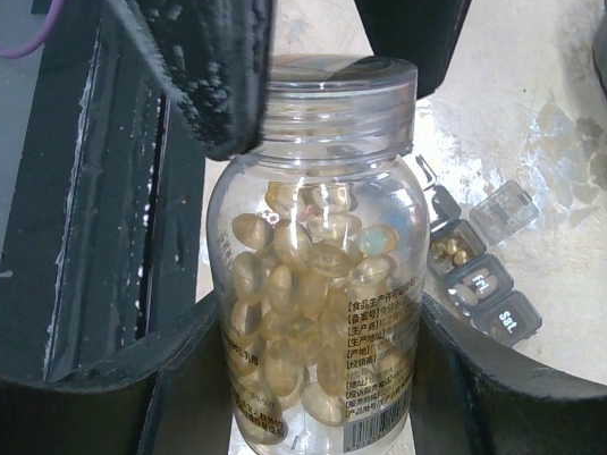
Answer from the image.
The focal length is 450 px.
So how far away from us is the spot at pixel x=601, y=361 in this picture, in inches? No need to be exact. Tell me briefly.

From the lens, the spot at pixel x=601, y=361 is about 11 in away.

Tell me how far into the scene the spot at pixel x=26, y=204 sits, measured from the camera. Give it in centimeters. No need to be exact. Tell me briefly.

From the viewpoint of this photo, the spot at pixel x=26, y=204 is 36 cm away.

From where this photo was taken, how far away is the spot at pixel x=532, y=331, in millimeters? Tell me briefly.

The camera sees the spot at pixel x=532, y=331 at a depth of 266 mm.

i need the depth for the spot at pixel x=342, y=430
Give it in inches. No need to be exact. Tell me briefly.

The spot at pixel x=342, y=430 is at a depth of 4 in.

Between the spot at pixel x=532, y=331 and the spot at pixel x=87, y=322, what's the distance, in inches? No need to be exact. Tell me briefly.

Between the spot at pixel x=532, y=331 and the spot at pixel x=87, y=322, the distance is 12 in.

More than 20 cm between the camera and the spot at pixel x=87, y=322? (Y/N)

Y

